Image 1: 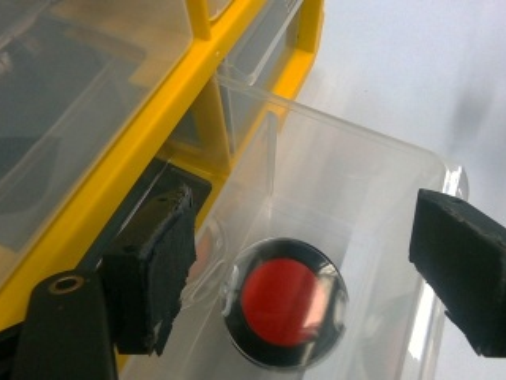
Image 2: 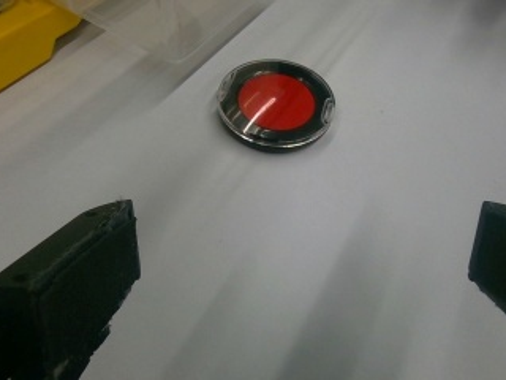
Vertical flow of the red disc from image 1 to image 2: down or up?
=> up
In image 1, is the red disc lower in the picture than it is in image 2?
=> yes
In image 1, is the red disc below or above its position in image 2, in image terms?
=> below
